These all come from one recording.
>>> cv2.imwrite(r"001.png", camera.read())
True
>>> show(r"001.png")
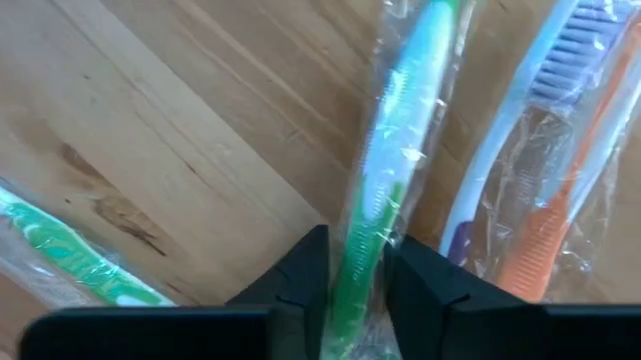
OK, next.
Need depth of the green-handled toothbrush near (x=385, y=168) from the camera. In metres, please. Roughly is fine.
Approximately 0.08 m
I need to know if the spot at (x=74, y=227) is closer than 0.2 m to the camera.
Yes
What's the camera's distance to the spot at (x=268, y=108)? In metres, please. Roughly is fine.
Approximately 0.10 m
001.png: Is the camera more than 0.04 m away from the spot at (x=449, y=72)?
Yes
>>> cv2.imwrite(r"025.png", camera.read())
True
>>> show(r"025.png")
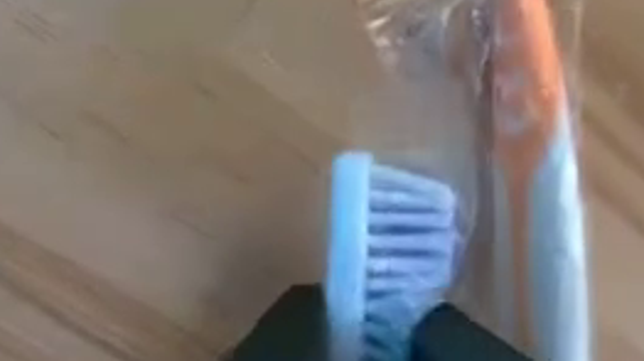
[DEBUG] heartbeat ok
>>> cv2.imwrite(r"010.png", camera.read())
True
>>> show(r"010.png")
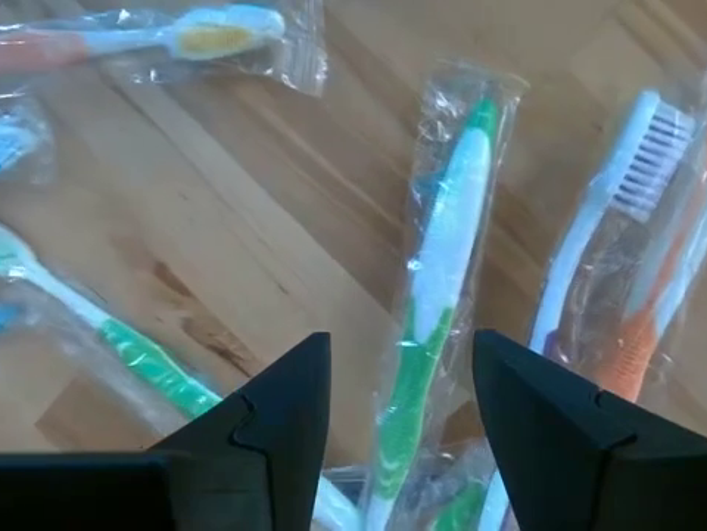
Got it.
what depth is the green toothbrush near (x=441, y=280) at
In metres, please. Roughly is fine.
Approximately 0.13 m
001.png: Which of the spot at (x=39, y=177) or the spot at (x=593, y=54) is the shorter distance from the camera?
The spot at (x=593, y=54)
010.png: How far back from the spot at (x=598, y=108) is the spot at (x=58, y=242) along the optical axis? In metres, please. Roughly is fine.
Approximately 0.04 m
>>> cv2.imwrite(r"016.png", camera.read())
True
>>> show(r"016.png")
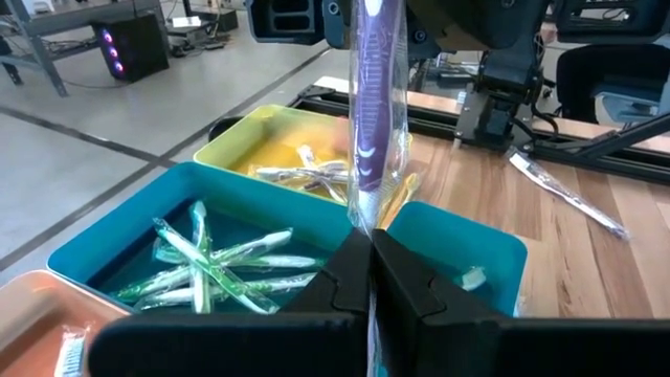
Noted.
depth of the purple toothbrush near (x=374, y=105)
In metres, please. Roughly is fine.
Approximately 0.10 m
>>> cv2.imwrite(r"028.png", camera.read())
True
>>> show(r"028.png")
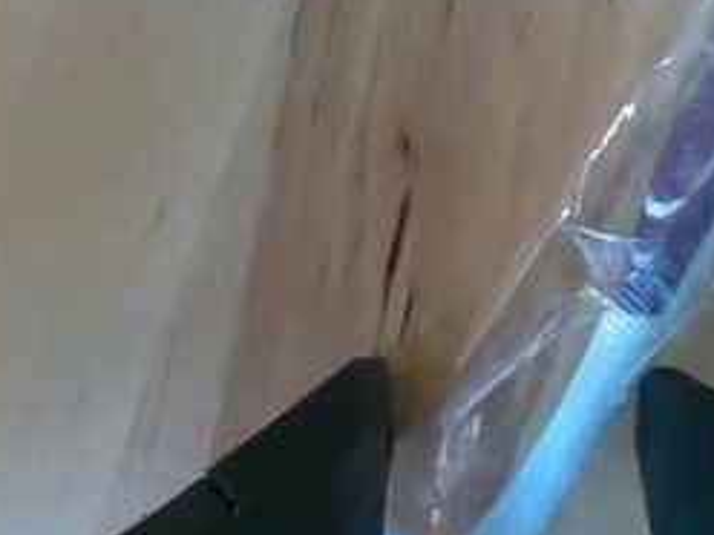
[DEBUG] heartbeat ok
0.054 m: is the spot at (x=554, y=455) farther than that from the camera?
Yes
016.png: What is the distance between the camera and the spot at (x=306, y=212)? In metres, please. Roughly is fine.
Approximately 0.38 m
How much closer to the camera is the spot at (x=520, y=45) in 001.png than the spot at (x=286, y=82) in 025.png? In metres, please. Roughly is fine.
0.02 m
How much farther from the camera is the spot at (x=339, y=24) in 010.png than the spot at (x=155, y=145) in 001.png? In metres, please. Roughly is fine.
0.04 m
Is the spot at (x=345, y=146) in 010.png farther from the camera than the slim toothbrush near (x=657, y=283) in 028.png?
Yes
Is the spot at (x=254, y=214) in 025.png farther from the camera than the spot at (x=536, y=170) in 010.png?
No
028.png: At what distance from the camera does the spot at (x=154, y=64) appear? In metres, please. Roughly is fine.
Approximately 0.09 m
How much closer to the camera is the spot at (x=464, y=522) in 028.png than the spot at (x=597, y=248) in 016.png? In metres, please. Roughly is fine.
0.31 m
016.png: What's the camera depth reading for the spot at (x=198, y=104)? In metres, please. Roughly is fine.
Approximately 2.69 m
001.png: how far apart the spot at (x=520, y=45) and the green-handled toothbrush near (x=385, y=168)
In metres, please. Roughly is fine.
Approximately 0.05 m
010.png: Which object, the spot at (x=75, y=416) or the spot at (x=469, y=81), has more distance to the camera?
The spot at (x=75, y=416)
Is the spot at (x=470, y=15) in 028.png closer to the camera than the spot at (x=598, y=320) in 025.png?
Yes
